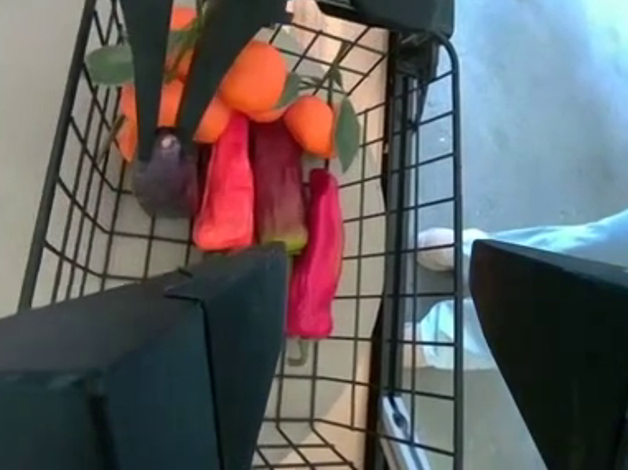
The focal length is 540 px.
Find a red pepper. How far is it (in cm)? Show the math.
Pixel: (315, 269)
Edge pixels: (306, 337), (330, 174)
Apparent size = sqrt((330 - 306)^2 + (337 - 174)^2) = 165 px
Physical size ≈ 12.2 cm
Depth = focal length * physical size / apparent size = 540 * 12.2 / 165 = 39.9 cm
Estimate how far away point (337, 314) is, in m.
0.41
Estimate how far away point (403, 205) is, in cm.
46.8
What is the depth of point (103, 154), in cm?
36.5
